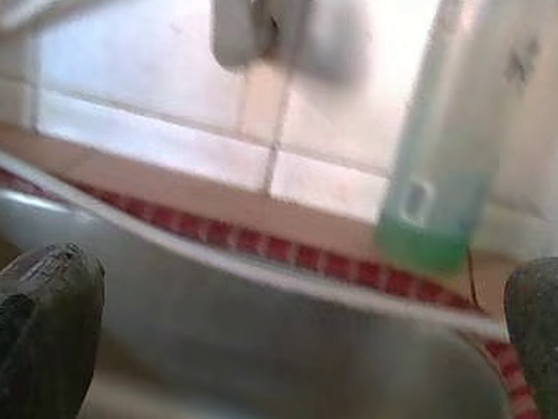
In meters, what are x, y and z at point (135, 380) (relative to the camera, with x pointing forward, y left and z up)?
(0.446, 0.105, -0.123)

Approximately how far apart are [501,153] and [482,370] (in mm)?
131

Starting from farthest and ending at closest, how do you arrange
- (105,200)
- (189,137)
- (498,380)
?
(189,137)
(105,200)
(498,380)

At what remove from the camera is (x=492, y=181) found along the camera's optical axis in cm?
40.1

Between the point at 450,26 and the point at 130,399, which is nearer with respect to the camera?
the point at 450,26

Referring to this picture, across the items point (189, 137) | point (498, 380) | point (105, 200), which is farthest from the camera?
point (189, 137)

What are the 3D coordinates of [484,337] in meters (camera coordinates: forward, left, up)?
(0.369, -0.118, -0.074)

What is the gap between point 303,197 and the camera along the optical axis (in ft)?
1.576

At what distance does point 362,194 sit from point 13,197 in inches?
9.75

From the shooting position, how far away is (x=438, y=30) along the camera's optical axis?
38.3 centimetres

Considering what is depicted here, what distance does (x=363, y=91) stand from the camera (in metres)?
0.448

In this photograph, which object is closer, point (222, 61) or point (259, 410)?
point (222, 61)

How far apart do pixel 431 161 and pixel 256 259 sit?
0.126 metres

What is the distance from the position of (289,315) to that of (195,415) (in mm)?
110

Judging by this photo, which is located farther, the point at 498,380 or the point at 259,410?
the point at 259,410

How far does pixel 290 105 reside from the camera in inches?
18.14

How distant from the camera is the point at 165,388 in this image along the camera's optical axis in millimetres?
445

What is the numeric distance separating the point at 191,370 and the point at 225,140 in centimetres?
17.2

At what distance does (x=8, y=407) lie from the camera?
63 millimetres

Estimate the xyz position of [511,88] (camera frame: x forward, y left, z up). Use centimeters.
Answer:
(36.9, -13.2, 6.9)

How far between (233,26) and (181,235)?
13.5cm

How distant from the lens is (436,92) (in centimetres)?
38.3

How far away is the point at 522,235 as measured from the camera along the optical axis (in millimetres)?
460
